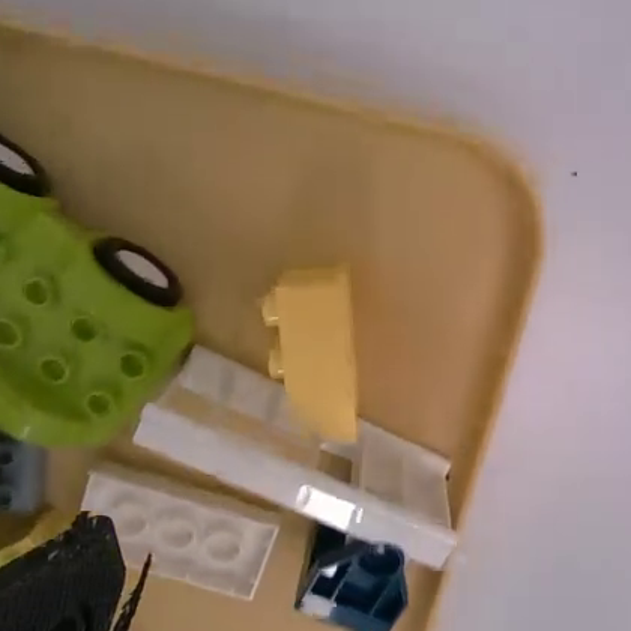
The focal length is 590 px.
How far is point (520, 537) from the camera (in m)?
0.228
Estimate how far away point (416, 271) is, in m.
0.194
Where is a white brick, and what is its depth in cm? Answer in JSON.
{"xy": [181, 531], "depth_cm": 20.5}
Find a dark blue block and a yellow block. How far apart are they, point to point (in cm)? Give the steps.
Dark blue block: pixel (355, 585), depth ≈ 18.8 cm
Yellow block: pixel (314, 349), depth ≈ 17.2 cm
Offset across the image ≈ 7.7 cm
Depth offset = 18.8 - 17.2 = 1.6 cm
Total distance = √(offset across the image² + depth offset²) = √(7.7² + 1.6²) = 7.9 cm
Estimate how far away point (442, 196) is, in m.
0.188
